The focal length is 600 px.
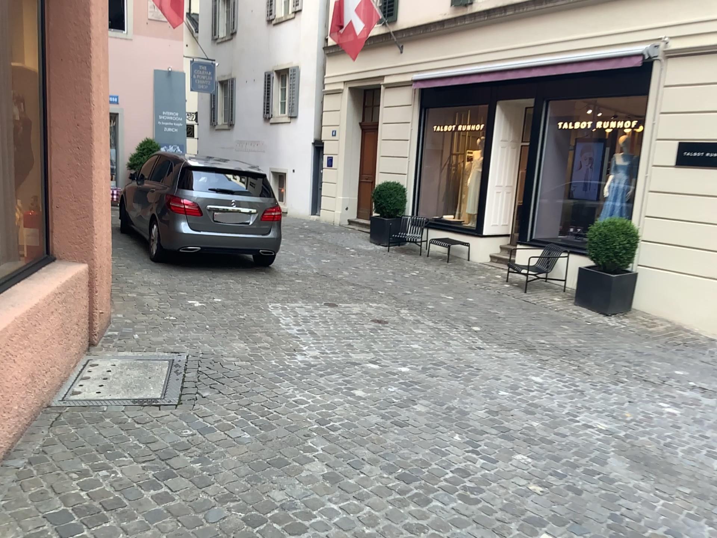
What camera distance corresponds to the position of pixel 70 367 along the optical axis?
156 inches

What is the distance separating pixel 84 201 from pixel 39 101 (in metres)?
0.76

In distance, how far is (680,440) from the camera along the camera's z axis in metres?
4.14

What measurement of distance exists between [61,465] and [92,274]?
211 cm

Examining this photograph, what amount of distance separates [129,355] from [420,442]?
2.29 m

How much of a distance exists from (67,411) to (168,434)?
655mm

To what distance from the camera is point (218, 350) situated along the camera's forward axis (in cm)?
472

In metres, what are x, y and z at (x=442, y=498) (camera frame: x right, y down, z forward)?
(0.42, 1.08, 2.82)

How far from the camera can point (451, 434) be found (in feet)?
11.9

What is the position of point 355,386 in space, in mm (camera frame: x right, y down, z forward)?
(22, 834, 4262)

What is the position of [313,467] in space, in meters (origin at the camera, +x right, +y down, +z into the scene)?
(-0.19, 0.98, 2.96)

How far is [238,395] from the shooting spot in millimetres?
3842

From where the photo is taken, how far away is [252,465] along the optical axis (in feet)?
9.64

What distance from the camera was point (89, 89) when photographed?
14.0ft

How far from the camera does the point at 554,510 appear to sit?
9.39 ft

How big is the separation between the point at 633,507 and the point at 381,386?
183cm

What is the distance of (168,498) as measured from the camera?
2576 mm
